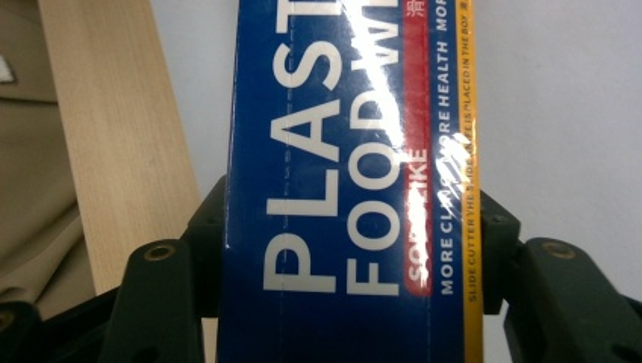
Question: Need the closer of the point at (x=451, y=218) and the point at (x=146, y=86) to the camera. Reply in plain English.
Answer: The point at (x=451, y=218), by the look of it.

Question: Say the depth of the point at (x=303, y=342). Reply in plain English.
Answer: That's 69 millimetres.

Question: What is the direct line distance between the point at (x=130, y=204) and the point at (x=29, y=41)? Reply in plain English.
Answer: Around 129 millimetres.

